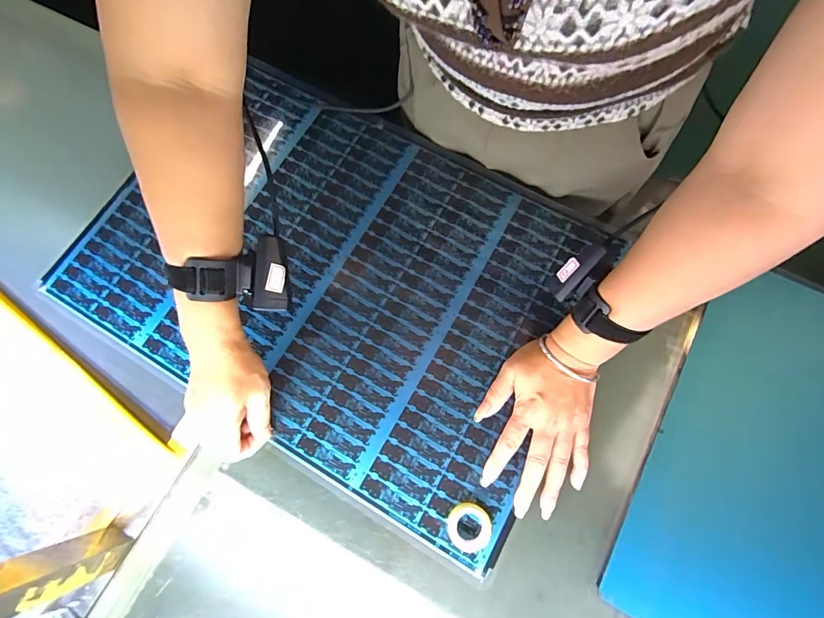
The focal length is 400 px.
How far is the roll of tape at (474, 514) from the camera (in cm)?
38.6
